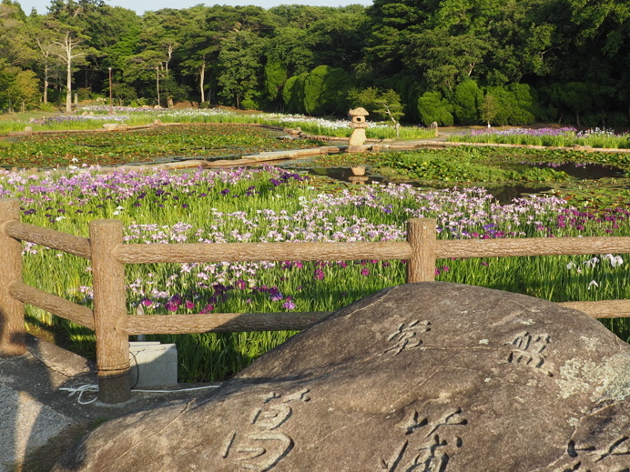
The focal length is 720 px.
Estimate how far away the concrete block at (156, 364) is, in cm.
473.4
